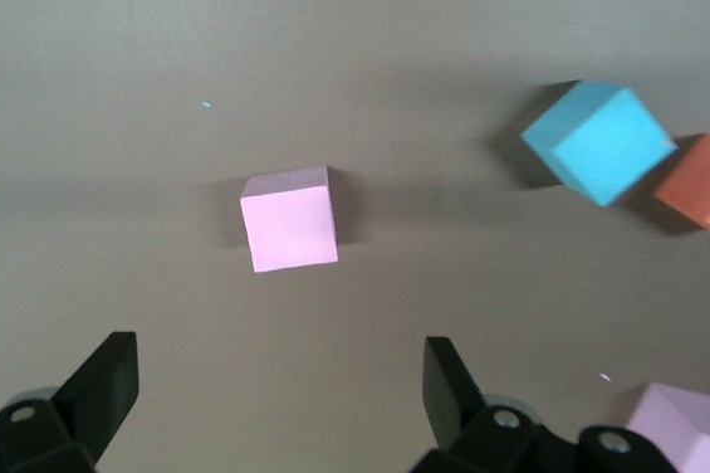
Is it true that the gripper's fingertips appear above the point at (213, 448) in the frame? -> yes
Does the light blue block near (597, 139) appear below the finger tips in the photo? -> no
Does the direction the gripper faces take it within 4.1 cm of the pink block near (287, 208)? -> yes
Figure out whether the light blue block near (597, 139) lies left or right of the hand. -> right
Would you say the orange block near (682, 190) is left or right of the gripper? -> right
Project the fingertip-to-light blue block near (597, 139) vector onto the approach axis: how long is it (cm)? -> 17.4
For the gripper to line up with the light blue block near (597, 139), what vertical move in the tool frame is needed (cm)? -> up: 7.3
